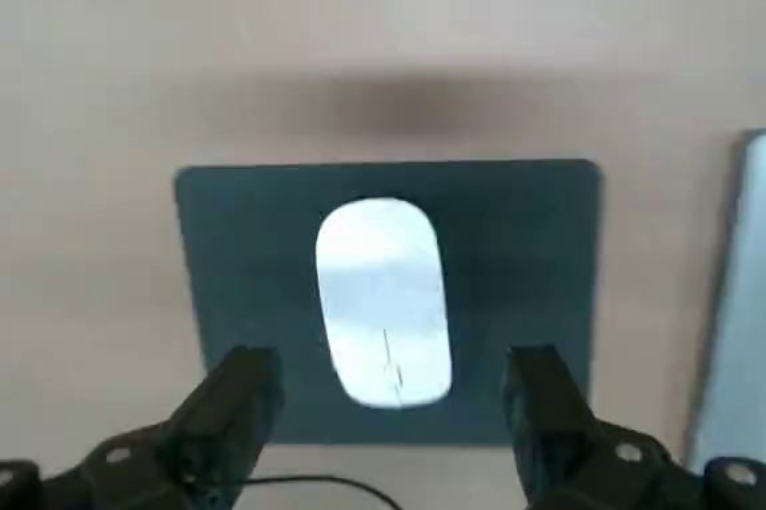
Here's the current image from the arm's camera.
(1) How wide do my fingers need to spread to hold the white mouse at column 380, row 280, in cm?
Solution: Approximately 5 cm.
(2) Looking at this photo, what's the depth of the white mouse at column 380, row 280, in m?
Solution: 0.23 m from the camera.
